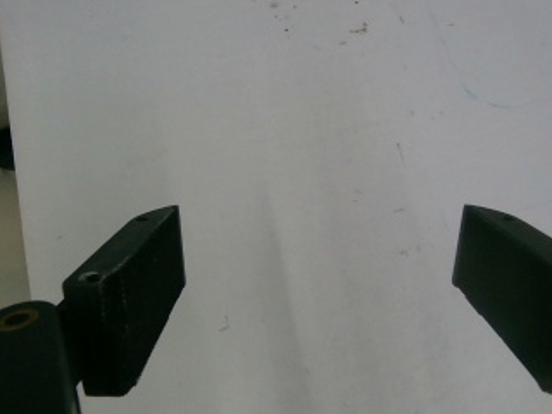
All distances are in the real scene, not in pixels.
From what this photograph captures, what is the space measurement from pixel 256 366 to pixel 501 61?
274mm

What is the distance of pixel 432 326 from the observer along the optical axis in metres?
0.222

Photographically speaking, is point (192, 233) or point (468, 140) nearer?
point (192, 233)

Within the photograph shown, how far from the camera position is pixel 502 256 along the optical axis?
83 millimetres

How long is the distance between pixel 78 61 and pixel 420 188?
239mm

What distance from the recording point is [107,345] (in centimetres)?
6.9

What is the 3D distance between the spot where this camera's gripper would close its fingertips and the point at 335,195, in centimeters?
12.9

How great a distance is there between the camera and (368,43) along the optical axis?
0.267m

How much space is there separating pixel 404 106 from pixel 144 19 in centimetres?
18.9

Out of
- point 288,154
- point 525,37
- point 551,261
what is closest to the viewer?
point 551,261

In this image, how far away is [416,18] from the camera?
0.276 metres

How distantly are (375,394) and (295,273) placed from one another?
81 mm

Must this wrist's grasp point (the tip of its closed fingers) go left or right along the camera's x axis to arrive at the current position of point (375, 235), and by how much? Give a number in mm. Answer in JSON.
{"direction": "right", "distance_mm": 50}

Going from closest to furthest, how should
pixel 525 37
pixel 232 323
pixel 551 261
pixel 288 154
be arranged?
pixel 551 261 → pixel 232 323 → pixel 288 154 → pixel 525 37

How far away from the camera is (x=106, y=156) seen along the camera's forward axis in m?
0.233

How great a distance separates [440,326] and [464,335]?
0.016 m

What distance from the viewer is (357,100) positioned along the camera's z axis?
25.5cm

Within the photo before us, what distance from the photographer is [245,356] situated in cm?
21.1

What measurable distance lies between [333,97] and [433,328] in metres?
0.161

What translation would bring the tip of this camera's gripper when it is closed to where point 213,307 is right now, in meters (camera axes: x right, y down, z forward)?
(-0.048, 0.051, 0.104)

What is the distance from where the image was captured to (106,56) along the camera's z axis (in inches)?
9.80

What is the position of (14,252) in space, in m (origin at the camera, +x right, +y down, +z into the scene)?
(-0.231, 0.041, 0.336)

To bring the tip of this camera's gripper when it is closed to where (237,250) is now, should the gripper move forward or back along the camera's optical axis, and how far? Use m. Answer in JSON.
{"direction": "forward", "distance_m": 0.113}

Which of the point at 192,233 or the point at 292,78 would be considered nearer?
the point at 192,233

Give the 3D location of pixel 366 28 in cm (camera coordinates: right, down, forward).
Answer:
(6.6, -13.0, 27.0)

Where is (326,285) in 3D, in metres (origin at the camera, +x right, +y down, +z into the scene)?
(0.031, 0.047, 0.224)

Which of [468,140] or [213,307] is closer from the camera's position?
[213,307]
